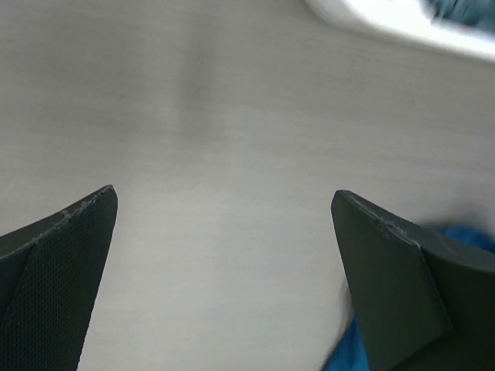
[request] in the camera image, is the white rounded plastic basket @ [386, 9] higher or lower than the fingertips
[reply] higher
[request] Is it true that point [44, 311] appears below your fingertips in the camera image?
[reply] yes
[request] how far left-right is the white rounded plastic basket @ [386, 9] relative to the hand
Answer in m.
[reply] right 0.111 metres
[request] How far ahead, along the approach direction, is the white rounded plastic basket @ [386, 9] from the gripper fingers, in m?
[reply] about 0.156 metres
